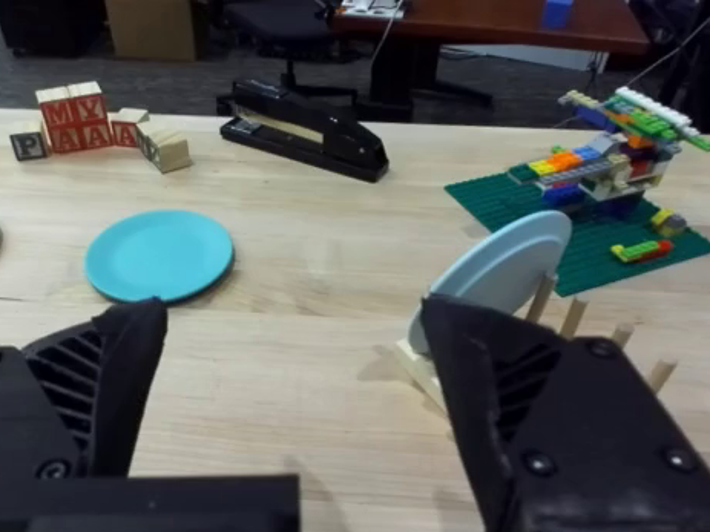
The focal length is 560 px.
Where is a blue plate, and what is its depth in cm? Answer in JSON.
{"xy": [158, 255], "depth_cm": 44.7}
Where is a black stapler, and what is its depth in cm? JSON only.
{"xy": [285, 124], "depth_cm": 56.5}
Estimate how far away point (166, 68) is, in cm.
307.0
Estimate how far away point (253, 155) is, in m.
0.578
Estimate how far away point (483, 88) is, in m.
2.799
